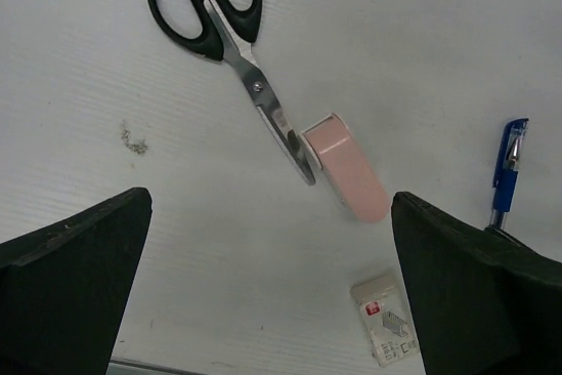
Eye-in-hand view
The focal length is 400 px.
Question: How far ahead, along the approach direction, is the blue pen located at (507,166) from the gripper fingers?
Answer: About 0.084 meters

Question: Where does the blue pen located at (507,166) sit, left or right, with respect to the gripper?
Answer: Right

